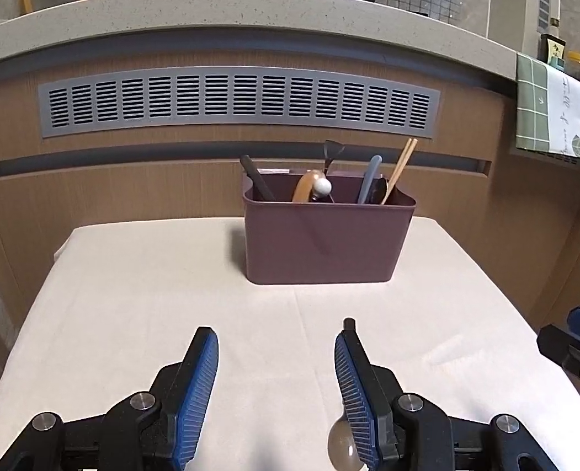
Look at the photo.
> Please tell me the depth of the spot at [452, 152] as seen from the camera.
I'd say 20.5 inches.
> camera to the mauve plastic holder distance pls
Its depth is about 14.1 inches.
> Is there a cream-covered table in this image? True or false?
true
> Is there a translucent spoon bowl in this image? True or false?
true
